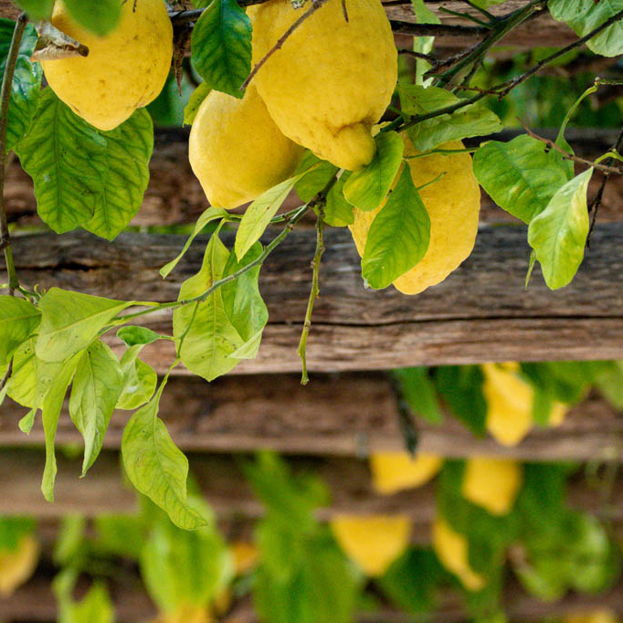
The lemon at (324, 59) has a depth from the camera of eighty centimetres.
Looking through the camera, the bright green new leaf at (158, 466) is about eighty-eight centimetres away.
The photo places the thin twig at (3, 151) at a depth of eighty-five centimetres.
The real-world distance between the bright green new leaf at (158, 466) and the thin twig at (3, 151) is approximately nineteen centimetres.
The lemon at (324, 59) and the spot at (97, 184) sit about seventeen centimetres from each other.
In this image, the depth of the spot at (97, 184) is roughly ninety-one centimetres.
In camera coordinates, the spot at (278, 74) has a depth of eighty-two centimetres.
From where the picture was taken, the spot at (46, 128) is about ninety centimetres away.
